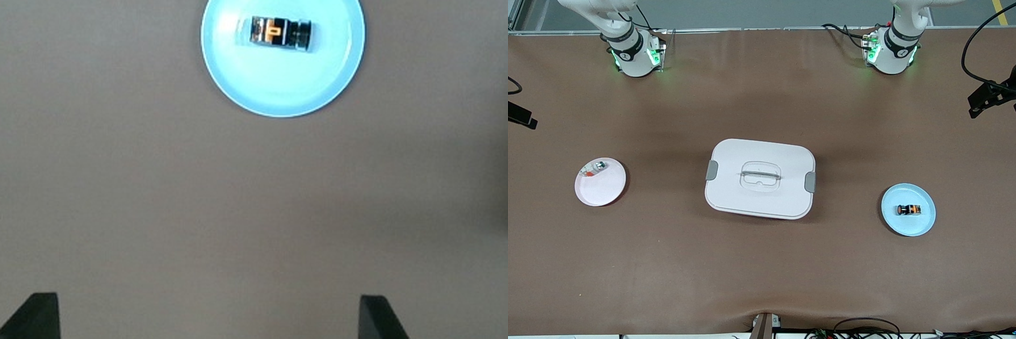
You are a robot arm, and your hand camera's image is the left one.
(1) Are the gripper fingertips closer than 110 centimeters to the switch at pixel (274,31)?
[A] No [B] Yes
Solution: [B] Yes
